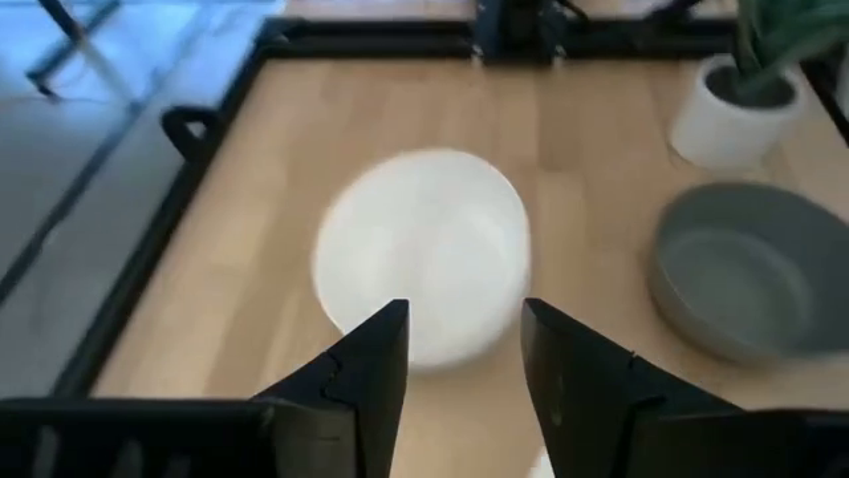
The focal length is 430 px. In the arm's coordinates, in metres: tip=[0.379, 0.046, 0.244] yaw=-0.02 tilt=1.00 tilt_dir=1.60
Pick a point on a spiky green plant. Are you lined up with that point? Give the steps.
Spiky green plant: pixel (788, 28)
Where the gripper would land if it went straight down: (469, 476)
Error right in the image ≈ 0.271 m
Error up in the image ≈ 0.290 m
Image right, in the arm's axes = (cos(yaw), sin(yaw)) = (cos(-0.02), sin(-0.02)) = (1.000, -0.020)
Image up, in the arm's axes = (-sin(yaw), cos(yaw)) = (0.020, 1.000)
Move = error right · image right + error up · image up = 0.271 · (1.000, -0.020) + 0.290 · (0.020, 1.000) = (0.277, 0.285) m
Goal = tip + move = (0.379, 0.046) + (0.277, 0.285) = (0.656, 0.331) m
Distance to move = √(0.277² + 0.285²) = 0.397 m
Lined up (within 0.02 m)? 0.397 ≥ 0.02, so no
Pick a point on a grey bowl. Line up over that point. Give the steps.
Grey bowl: pixel (750, 258)
Where the gripper would land if it went straight down: (469, 476)
Error right in the image ≈ 0.264 m
Error up in the image ≈ 0.170 m
Image right, in the arm's axes = (cos(yaw), sin(yaw)) = (cos(-0.02), sin(-0.02)) = (1.000, -0.020)
Image up, in the arm's axes = (-sin(yaw), cos(yaw)) = (0.020, 1.000)
Move = error right · image right + error up · image up = 0.264 · (1.000, -0.020) + 0.170 · (0.020, 1.000) = (0.267, 0.165) m
Goal = tip + move = (0.379, 0.046) + (0.267, 0.165) = (0.646, 0.211) m
Distance to move = √(0.267² + 0.165²) = 0.314 m
Already lined up (within 0.02 m)? 0.314 ≥ 0.02, so no
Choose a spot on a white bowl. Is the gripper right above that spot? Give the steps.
White bowl: pixel (411, 218)
Where the gripper would land if it went straight down: (469, 476)
Error right in the image ≈ -0.034 m
Error up in the image ≈ 0.163 m
Image right, in the arm's axes = (cos(yaw), sin(yaw)) = (cos(-0.02), sin(-0.02)) = (1.000, -0.020)
Image up, in the arm's axes = (-sin(yaw), cos(yaw)) = (0.020, 1.000)
Move = error right · image right + error up · image up = -0.034 · (1.000, -0.020) + 0.163 · (0.020, 1.000) = (-0.031, 0.164) m
Goal = tip + move = (0.379, 0.046) + (-0.031, 0.164) = (0.348, 0.210) m
Distance to move = √((-0.031)² + 0.164²) = 0.167 m
Lined up (within 0.02 m)? 0.167 ≥ 0.02, so no
